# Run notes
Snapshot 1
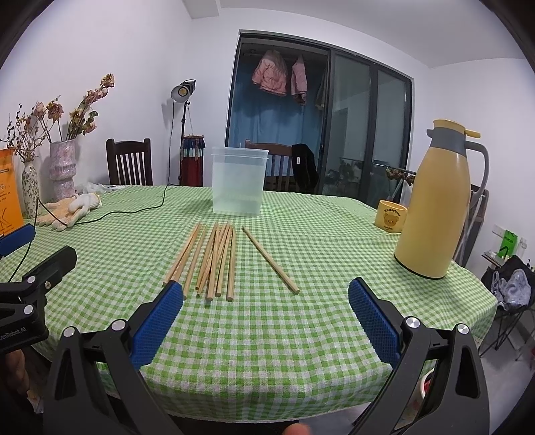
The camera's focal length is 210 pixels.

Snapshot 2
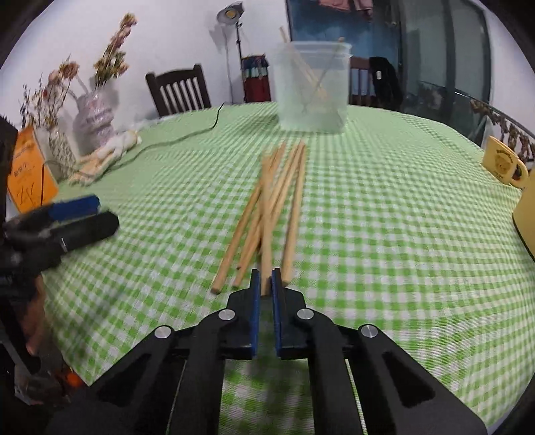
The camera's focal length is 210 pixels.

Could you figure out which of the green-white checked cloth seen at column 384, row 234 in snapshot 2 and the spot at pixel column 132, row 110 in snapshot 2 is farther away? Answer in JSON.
{"estimate": "spot at pixel column 132, row 110 in snapshot 2"}
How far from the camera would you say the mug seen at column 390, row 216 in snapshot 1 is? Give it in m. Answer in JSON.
{"estimate_m": 0.510}
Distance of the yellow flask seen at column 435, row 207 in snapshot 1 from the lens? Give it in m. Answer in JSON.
{"estimate_m": 0.273}
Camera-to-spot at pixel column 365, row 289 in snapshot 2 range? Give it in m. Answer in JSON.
{"estimate_m": 0.121}
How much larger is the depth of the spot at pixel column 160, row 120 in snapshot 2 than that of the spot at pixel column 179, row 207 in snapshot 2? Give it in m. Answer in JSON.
{"estimate_m": 0.419}
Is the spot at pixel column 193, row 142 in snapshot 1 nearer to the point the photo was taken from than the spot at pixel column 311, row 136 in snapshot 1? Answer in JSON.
{"estimate": true}
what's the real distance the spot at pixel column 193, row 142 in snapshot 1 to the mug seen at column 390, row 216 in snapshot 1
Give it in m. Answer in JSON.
{"estimate_m": 1.683}
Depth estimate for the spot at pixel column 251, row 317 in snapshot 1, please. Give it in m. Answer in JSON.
{"estimate_m": 0.215}
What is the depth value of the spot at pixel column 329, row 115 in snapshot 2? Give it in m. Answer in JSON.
{"estimate_m": 0.320}
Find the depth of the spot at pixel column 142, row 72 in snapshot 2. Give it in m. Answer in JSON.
{"estimate_m": 0.701}
